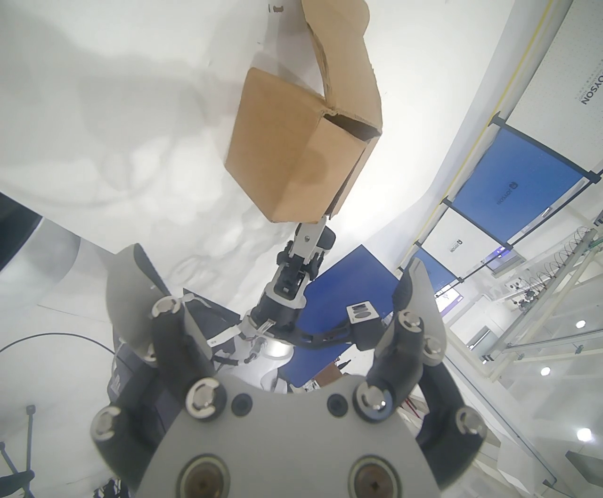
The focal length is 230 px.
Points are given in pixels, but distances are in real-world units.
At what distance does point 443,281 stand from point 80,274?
5305 millimetres

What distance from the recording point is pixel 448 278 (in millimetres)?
4281

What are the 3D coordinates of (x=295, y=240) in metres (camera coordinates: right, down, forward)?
(0.002, -0.008, 0.228)

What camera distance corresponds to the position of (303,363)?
57.2 centimetres

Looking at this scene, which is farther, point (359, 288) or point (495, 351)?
point (495, 351)

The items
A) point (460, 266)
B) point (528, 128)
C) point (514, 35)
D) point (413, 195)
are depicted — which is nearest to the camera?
point (413, 195)

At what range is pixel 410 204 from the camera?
622 mm

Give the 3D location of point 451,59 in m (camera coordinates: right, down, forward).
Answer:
(0.222, -0.265, 0.291)

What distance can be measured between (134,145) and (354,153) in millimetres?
155

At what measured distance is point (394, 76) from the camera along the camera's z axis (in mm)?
256

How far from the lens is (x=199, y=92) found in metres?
0.153

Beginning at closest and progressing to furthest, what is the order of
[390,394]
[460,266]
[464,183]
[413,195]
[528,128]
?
[390,394], [413,195], [528,128], [464,183], [460,266]

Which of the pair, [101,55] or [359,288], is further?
[359,288]

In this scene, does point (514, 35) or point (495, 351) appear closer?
point (514, 35)

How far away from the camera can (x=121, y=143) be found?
0.146m

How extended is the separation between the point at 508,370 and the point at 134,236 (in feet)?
23.551

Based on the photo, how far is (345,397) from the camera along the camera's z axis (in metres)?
0.061

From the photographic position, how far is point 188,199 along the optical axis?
208 mm

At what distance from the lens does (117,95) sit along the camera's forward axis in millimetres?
127

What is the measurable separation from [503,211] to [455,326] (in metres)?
3.790

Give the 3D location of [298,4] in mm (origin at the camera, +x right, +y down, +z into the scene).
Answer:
(4, -172, 147)

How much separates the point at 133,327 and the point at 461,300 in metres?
6.928

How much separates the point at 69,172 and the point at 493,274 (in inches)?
281.31
